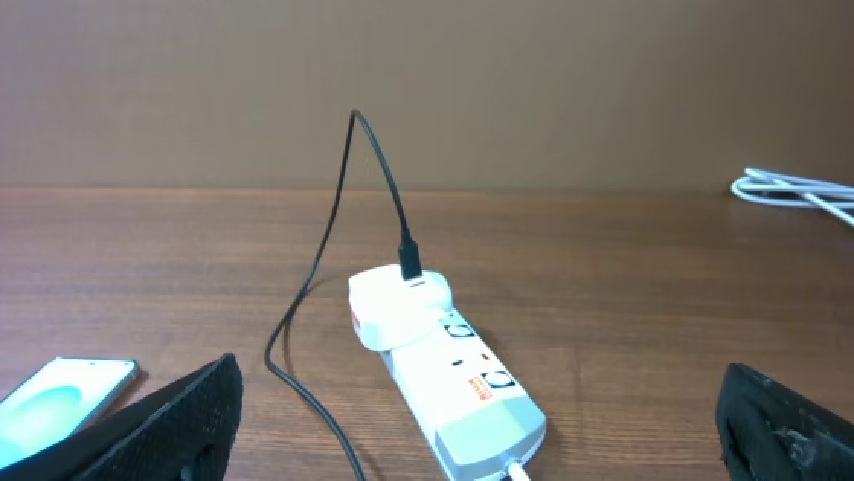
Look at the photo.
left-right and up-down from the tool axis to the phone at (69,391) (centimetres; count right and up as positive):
[-27.4, -17.7]
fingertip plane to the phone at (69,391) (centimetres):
17.1
